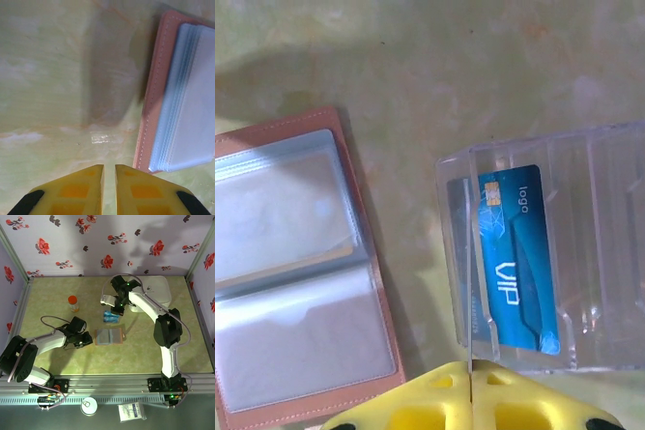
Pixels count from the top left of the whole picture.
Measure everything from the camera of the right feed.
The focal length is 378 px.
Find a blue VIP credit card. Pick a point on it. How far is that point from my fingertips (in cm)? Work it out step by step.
Where the fingertips would meet: pixel (470, 379), depth ≈ 9.3 cm
Blue VIP credit card: pixel (516, 259), depth ≈ 17.5 cm
Ahead = object depth - fingertip depth = 17.5 - 9.3 = 8.2 cm
Right of the fingertips ≈ 2.3 cm
Down from the fingertips ≈ -2.4 cm
Distance = √(ahead² + right² + down²) = √(8.2² + 2.3² + (-2.4)²) = 8.8 cm
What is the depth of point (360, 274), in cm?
19.9
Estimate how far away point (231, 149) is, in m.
0.196
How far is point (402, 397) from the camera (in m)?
0.072
